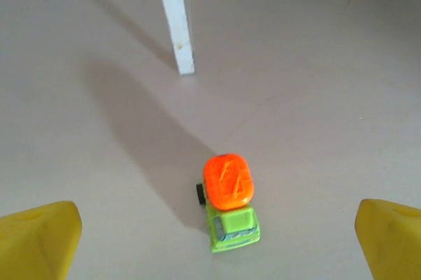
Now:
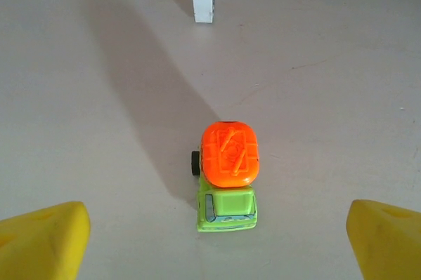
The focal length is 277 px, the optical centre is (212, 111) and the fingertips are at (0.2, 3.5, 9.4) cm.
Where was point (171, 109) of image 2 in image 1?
[172, 151]
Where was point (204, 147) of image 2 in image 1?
[206, 178]
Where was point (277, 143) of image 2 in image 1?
[266, 165]
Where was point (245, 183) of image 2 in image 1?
[244, 203]
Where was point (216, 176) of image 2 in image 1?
[219, 201]
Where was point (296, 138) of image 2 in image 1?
[281, 158]
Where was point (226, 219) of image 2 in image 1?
[234, 235]
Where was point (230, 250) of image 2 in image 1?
[242, 264]
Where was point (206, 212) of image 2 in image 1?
[217, 233]
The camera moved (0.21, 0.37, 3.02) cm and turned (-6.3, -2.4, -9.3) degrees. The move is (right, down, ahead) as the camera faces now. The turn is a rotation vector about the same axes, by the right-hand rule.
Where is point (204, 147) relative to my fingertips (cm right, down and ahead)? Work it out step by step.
Match in image 1: (206, 178)
Lens distortion: small
With the camera's turn undone = (206, 178) rotated by (6.3, 2.4, 9.3) degrees = (209, 146)
Disparity in x = 209 - 204 = 5 px, too small to triangulate
Depth ≈ 12.2 cm
Right of the camera = (x - centre x) · depth / focal length = (204 - 212) · 12.2 / 277 = -0.4 cm
Down from the camera = (y - centre y) · depth / focal length = (147 - 111) · 12.2 / 277 = 1.6 cm
Offset = (right, down, depth) - fingertips = (-0.4, 1.6, 12.2) - (0.2, 3.5, 9.4) = (-0.6, -1.9, 2.8) cm
Between the fingers? no
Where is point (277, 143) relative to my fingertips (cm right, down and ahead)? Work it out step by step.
Match in image 1: (266, 165)
Lens distortion: small
With the camera's turn undone = (266, 165) rotated by (6.3, 2.4, 9.3) degrees = (270, 143)
Disparity in x = 270 - 277 = -7 px, too small to triangulate
Depth ≈ 15.8 cm
Right of the camera = (x - centre x) · depth / focal length = (277 - 212) · 15.8 / 277 = 3.7 cm
Down from the camera = (y - centre y) · depth / focal length = (143 - 111) · 15.8 / 277 = 1.8 cm
Offset = (right, down, depth) - fingertips = (3.7, 1.8, 15.8) - (0.2, 3.5, 9.4) = (3.5, -1.7, 6.4) cm
Between the fingers? no
